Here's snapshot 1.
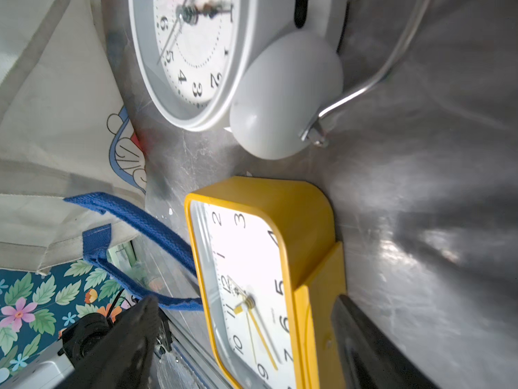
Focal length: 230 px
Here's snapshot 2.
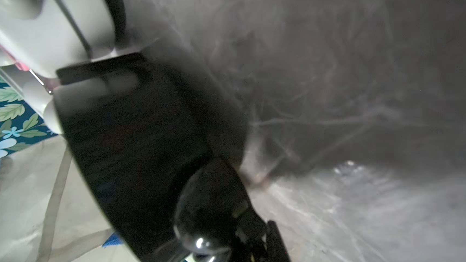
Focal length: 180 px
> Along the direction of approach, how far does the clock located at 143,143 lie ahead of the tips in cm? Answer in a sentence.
The remaining forward travel before the fingers are even with the clock located at 143,143 is 0.6 centimetres.
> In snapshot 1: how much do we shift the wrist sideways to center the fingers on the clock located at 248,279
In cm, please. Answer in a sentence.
With respect to the gripper tips, the lateral displacement of the clock located at 248,279 is 0.6 centimetres right.
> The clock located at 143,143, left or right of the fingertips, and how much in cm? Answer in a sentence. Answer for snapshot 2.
Lining my fingers up with the clock located at 143,143 takes a sideways move of 5.0 centimetres left.
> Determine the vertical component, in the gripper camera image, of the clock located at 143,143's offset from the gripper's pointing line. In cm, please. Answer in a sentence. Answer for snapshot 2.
The gripper's vertical error to the clock located at 143,143, expressed in its own frame, is 4.6 centimetres up.
